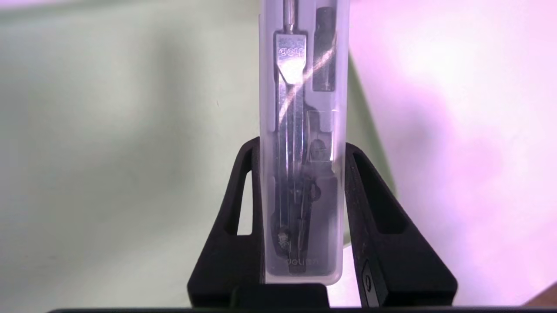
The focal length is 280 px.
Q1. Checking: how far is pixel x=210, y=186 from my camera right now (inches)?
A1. 9

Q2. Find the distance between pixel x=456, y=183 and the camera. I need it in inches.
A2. 12

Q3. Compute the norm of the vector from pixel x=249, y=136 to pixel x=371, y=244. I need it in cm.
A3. 18

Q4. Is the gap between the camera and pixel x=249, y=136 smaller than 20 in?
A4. Yes

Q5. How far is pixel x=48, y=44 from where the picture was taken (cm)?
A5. 21

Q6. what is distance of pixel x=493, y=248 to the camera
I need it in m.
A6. 0.32

